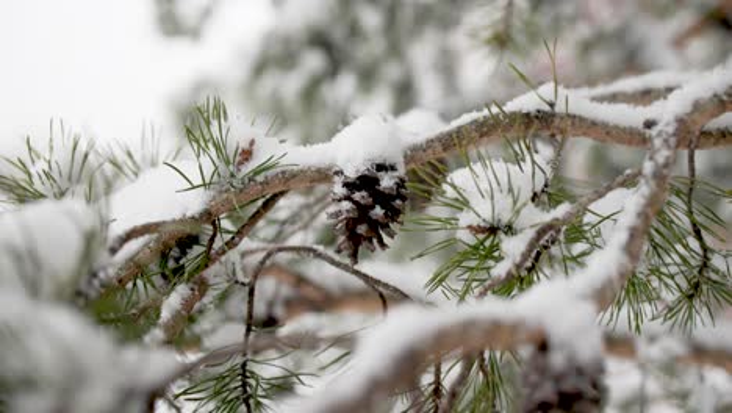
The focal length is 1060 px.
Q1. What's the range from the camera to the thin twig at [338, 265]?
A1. about 21.6 inches

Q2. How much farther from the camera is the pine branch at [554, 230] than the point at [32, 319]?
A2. about 5.9 inches

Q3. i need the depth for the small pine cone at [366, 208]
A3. about 21.6 inches

